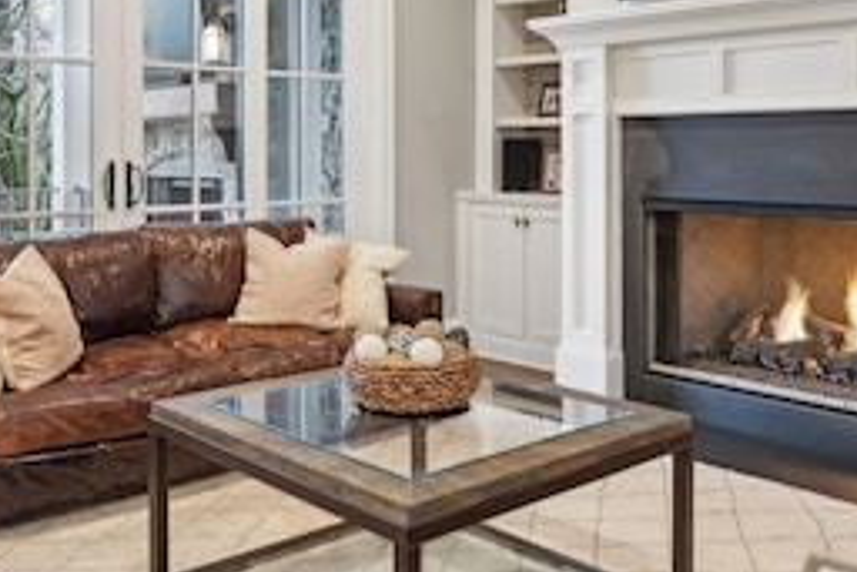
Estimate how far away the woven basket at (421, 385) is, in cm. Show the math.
Edges: (346, 390), (481, 382)
True size: about 31.4 cm
Size in pixels = sqrt((481 - 346)^2 + (390 - 382)^2) = 135 px
Focal length: about 1010 px
Distance from the camera = focal length * true size / size in pixels = 1010 * 31.4 / 135 = 234.9 cm
